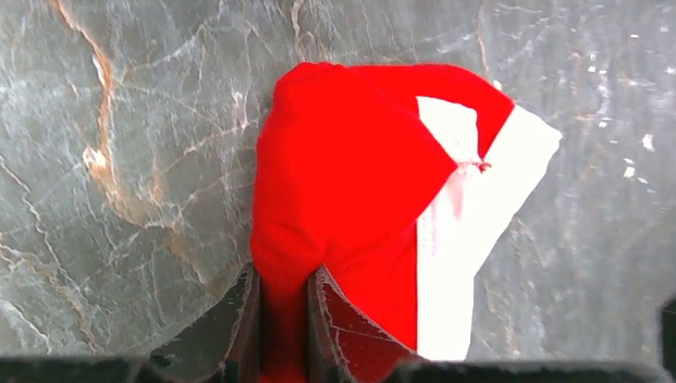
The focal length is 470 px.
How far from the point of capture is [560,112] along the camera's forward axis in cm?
24.7

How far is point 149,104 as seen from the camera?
13.3cm

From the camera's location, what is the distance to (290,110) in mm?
135

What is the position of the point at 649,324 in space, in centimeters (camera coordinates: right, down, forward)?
(20.5, 8.9, 32.8)

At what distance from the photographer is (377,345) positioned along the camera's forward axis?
0.270ft

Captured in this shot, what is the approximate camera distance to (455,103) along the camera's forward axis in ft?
0.562

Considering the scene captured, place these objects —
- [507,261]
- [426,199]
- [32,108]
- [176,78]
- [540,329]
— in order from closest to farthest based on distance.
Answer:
[32,108] → [176,78] → [426,199] → [507,261] → [540,329]

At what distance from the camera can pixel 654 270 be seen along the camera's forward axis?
0.324 meters

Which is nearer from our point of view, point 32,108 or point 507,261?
point 32,108

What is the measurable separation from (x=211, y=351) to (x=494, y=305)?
0.608 ft

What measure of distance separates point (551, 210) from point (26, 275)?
0.234m

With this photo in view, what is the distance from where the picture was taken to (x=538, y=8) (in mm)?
230

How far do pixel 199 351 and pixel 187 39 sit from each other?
0.098 m

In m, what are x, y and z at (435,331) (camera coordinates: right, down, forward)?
(0.036, 0.052, 0.176)

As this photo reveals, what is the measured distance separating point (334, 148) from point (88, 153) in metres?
0.069

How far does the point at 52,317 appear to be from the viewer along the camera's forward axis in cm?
12.1

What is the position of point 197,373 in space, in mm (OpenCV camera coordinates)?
(-20, 26, 65)

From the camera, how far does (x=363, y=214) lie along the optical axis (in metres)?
0.145

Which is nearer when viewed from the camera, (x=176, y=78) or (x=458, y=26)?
(x=176, y=78)

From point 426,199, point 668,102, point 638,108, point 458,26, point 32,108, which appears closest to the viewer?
point 32,108

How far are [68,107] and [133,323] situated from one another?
6.5 cm

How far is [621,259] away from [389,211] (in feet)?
0.705

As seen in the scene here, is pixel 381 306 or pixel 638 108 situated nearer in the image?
pixel 381 306
